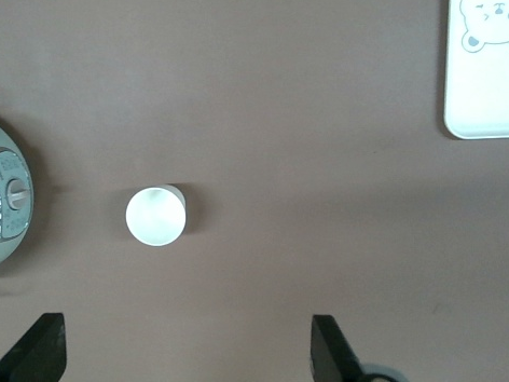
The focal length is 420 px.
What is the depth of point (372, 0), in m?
0.562
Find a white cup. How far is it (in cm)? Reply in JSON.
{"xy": [154, 215], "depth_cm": 53.4}
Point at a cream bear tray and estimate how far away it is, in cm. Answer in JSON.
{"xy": [503, 10], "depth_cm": 55.5}
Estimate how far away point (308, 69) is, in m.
0.580
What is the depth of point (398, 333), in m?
0.634
